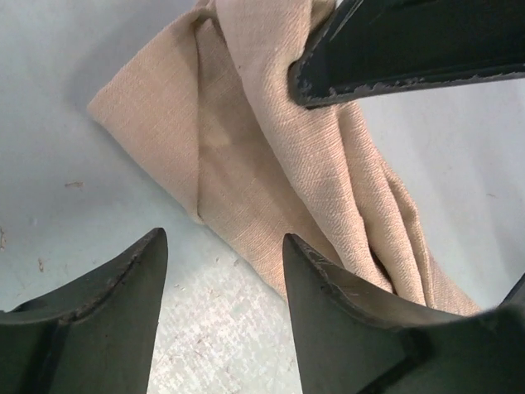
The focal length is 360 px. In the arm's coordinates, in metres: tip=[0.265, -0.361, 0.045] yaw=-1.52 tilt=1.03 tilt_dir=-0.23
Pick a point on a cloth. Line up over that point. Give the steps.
Cloth: at (323, 199)
Going straight down, the gripper lands at: (193, 240)
Gap right in the image ~ 0.025 m
Gap up in the image ~ 0.017 m
Image right, in the arm's axes = (cos(yaw), sin(yaw)) = (cos(-1.52), sin(-1.52)) = (0.051, -0.999)
Image up, in the arm's axes = (-sin(yaw), cos(yaw)) = (0.999, 0.051)
Move = gap right * image right + gap up * image up = 0.025 * (0.051, -0.999) + 0.017 * (0.999, 0.051) = (0.018, -0.024) m
Target = tip + move = (0.265, -0.361) + (0.018, -0.024) = (0.283, -0.385) m
Length of the move = sqrt(0.018**2 + (-0.024)**2) = 0.030 m
Lined up already (within 0.02 m)? 0.030 >= 0.02, so no
